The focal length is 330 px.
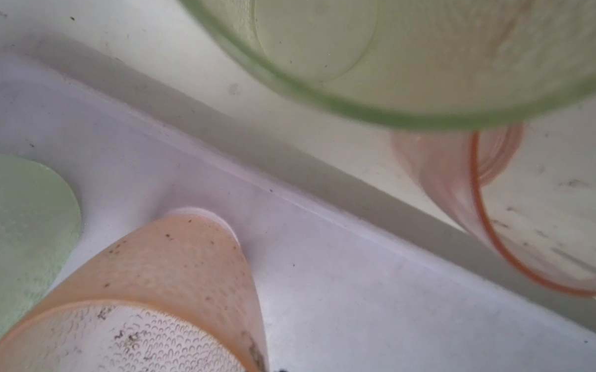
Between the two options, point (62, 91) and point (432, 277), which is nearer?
point (62, 91)

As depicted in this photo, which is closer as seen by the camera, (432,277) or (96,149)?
(96,149)

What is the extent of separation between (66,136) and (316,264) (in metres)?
0.125

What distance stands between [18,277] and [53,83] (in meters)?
0.077

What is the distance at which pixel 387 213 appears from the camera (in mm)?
159

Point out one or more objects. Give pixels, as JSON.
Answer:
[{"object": "tall frosted green glass", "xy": [409, 8]}, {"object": "pink dimpled glass", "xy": [125, 343]}]

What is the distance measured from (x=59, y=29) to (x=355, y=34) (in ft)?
0.404

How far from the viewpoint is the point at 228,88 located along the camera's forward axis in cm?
14.3

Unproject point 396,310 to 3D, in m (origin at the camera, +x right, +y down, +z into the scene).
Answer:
(0.048, 0.058, 0.168)

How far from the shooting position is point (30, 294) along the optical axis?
0.104 m

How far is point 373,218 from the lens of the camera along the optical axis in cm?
15.8

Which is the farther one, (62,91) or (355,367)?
(355,367)

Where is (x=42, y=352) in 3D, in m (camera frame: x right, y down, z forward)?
(-0.074, 0.045, 0.089)

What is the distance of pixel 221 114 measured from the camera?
0.145 meters

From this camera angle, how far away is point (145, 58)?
138 millimetres

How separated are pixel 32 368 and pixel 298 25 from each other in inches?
5.64

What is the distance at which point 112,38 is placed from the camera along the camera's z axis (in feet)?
0.443

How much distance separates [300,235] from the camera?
0.156m
